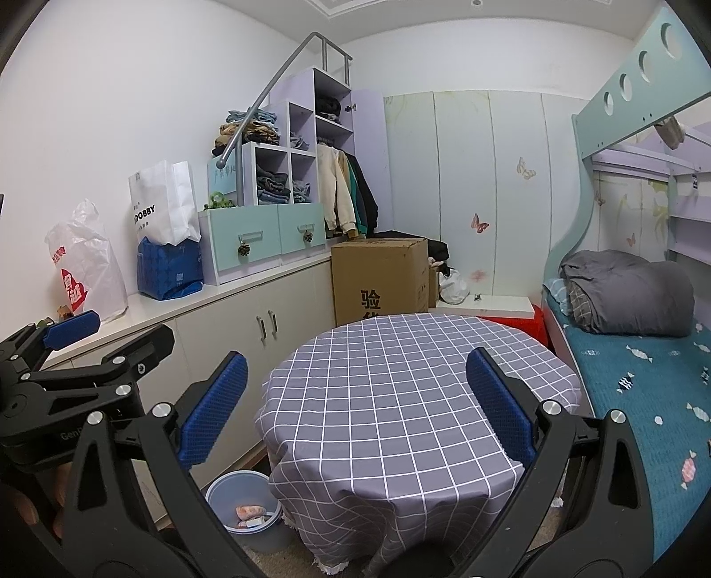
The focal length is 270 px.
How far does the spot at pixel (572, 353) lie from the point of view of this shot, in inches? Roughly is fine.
about 34 inches
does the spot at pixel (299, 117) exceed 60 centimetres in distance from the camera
yep
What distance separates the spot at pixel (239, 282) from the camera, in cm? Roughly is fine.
about 100 centimetres
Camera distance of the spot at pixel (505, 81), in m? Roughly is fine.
about 1.36 metres
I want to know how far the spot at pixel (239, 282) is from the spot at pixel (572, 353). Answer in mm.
about 1425 millimetres
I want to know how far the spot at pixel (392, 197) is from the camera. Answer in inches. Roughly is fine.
about 76 inches
